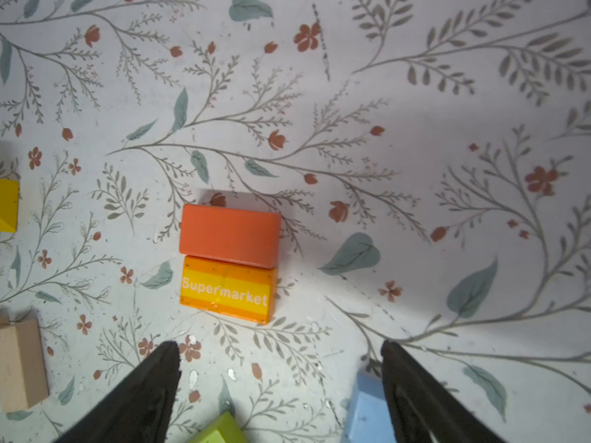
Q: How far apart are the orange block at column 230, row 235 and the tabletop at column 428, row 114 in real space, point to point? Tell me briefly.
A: My estimate is 125 mm.
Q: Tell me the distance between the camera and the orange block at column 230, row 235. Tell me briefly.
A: I'd estimate 142 mm.
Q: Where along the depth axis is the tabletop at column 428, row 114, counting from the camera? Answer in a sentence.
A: The camera is 137 mm from the tabletop at column 428, row 114.
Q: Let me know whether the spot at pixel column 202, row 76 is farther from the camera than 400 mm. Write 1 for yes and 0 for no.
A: 0
